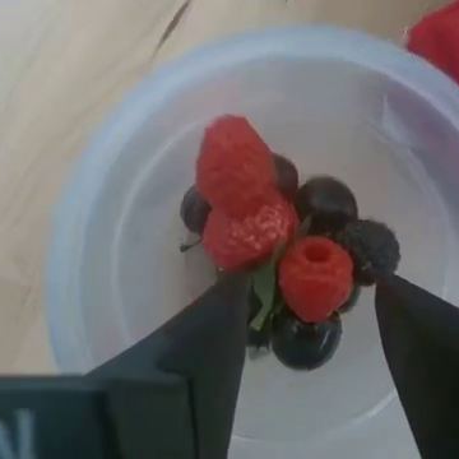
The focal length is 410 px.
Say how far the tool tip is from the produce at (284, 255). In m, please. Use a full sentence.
The produce at (284, 255) is located 0.016m from the end effector's fingertips.
